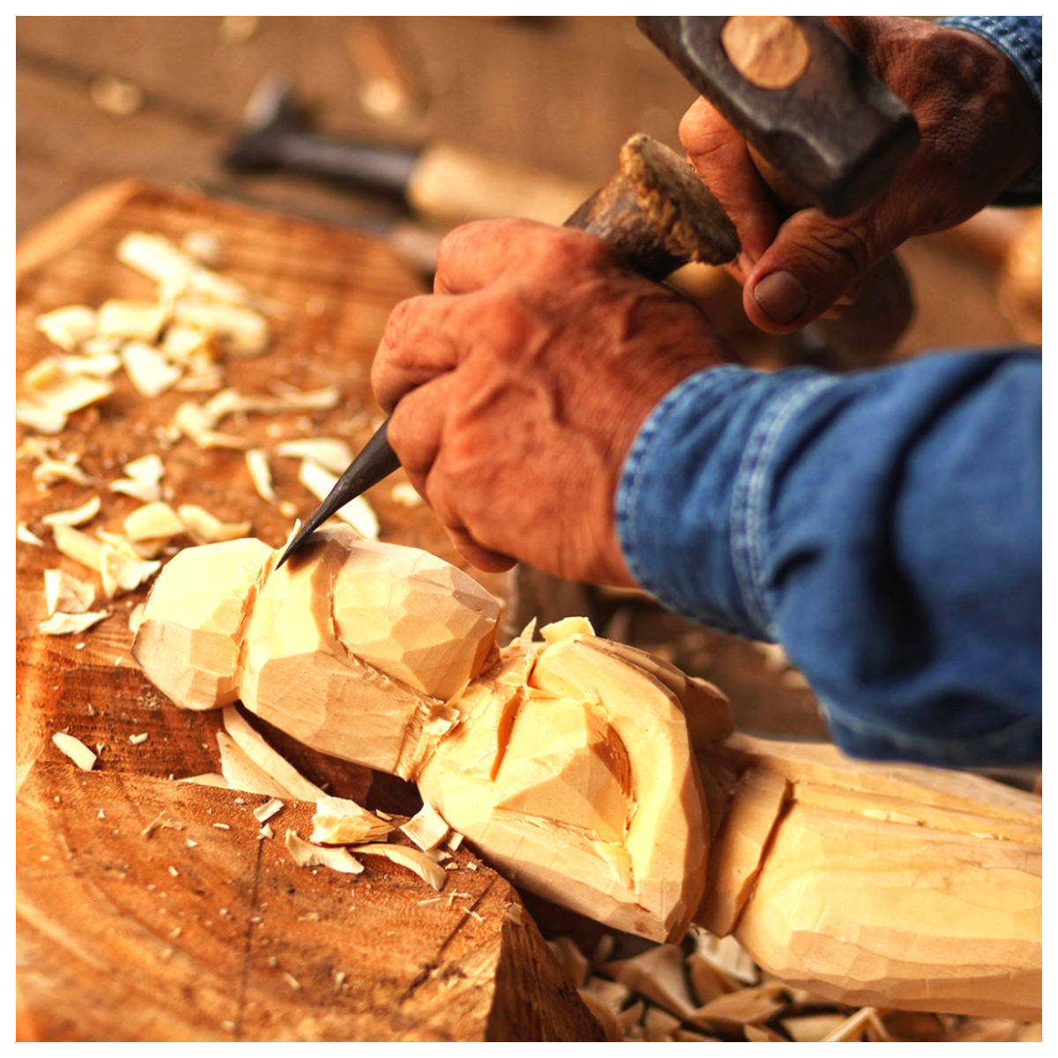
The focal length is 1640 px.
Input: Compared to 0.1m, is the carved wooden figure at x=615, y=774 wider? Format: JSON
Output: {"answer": false}
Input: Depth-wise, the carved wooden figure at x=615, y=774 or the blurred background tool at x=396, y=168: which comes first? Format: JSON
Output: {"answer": "carved wooden figure"}
